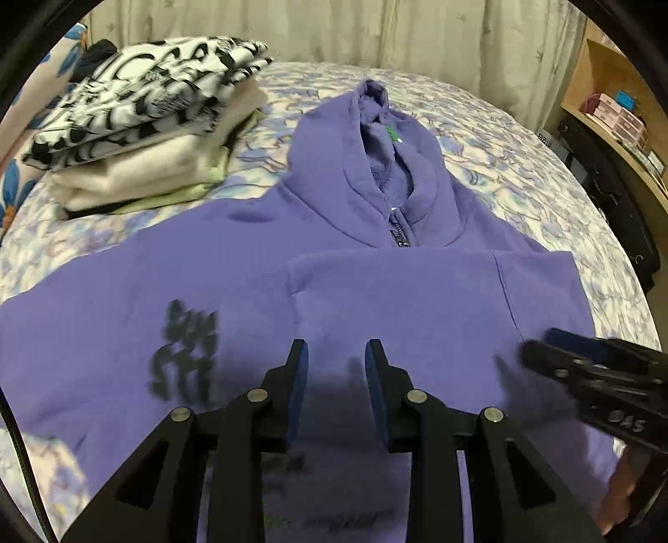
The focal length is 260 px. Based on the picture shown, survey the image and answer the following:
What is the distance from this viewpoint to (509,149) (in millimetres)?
444

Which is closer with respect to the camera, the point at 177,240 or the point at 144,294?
the point at 144,294

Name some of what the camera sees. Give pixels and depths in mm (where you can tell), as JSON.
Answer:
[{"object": "shelf", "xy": [594, 64]}, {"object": "purple zip hoodie", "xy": [375, 293], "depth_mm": 181}, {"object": "chest", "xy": [438, 300], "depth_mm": 184}]

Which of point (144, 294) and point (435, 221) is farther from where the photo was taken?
point (435, 221)

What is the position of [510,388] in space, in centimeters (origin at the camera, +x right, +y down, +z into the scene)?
(13.4, 7.9, 14.8)

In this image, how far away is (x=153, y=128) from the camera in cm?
16.8

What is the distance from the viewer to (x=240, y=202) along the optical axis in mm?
217

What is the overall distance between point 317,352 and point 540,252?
295mm

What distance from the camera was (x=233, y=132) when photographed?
0.953 ft

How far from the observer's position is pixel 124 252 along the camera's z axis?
17.5 cm

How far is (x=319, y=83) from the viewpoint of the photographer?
481 millimetres

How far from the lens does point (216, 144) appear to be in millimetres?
239

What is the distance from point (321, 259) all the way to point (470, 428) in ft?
0.487

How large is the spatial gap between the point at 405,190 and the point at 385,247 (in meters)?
0.080

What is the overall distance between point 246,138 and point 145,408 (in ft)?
1.141

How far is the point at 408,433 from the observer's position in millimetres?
63

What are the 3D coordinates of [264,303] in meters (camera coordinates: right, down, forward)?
(-0.044, 0.013, 0.164)
